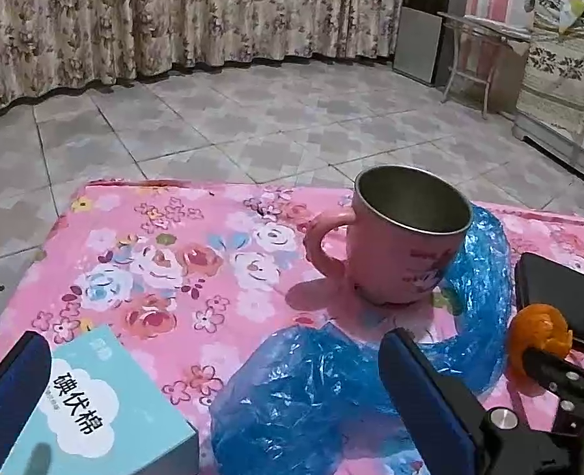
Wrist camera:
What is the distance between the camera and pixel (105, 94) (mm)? Approximately 1802 mm.
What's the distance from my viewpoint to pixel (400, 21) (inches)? Approximately 99.8 in.
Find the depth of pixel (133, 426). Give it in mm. Approximately 131 mm.
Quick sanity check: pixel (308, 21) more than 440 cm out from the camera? No.
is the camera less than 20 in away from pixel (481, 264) Yes.
